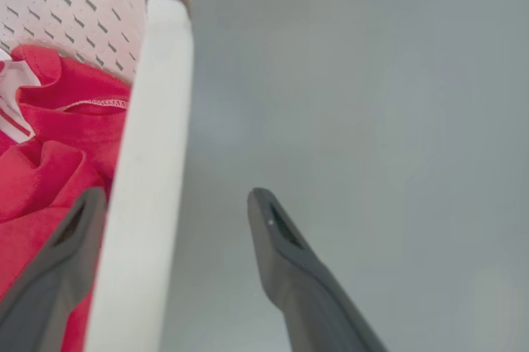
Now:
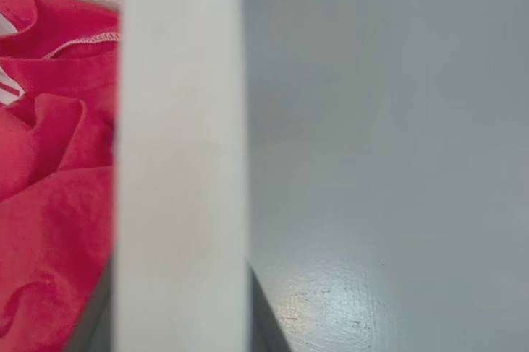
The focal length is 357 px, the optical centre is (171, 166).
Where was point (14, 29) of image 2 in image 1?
[39, 83]
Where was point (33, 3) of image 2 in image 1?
[59, 65]
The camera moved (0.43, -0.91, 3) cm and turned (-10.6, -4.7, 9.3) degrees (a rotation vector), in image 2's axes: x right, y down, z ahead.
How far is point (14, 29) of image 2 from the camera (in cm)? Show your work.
Match in image 1: (39, 83)
Lens distortion: small
With the camera's turn undone = (39, 83) rotated by (10.6, 4.7, -9.3) degrees = (48, 35)
Shift in x = 48 - 14 = 34 px
Pixels from centre = 48 - 171 = -123 px
Depth = (focal length * move right - pixels from centre * move ahead) / shift = (357 * 0.43 - (-123) * 3) / 34 = (153.51 - (-369)) / 34 = 522.51 / 34 = 15.4 cm
